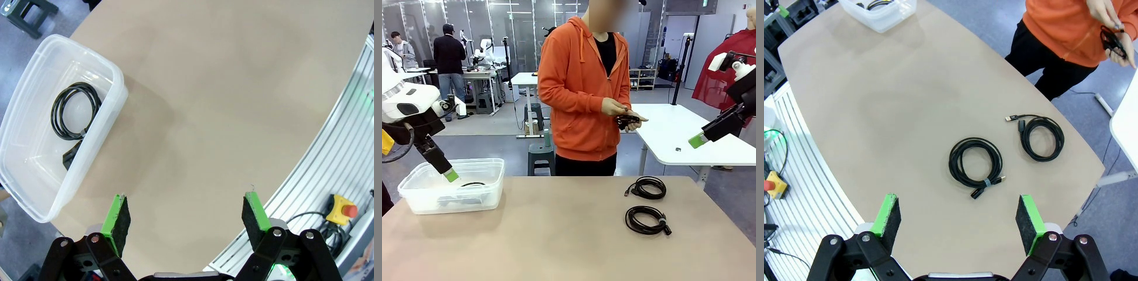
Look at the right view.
additional distance the bin near (889, 20) beyond the person near (1076, 29):
8 cm.
camera depth of the surface at (1084, 160):
53 cm.
Distance (the bin near (889, 20), the surface at (883, 70)):
19 cm.
nearer of the surface at (1129, 146) and the surface at (914, 253):
The surface at (914, 253).
depth at the surface at (1037, 131):
55 cm.
the surface at (917, 34) observed depth:
63 cm.
